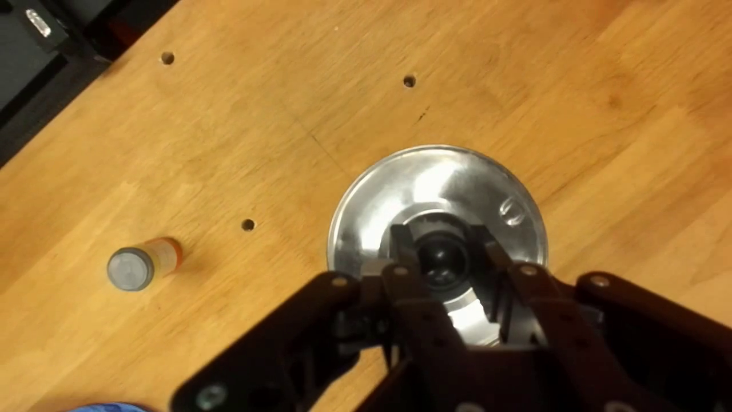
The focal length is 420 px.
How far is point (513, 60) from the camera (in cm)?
30.6
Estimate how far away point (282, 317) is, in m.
0.104
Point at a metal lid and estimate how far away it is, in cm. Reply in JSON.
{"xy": [130, 268], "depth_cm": 25.7}
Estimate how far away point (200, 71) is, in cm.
30.4
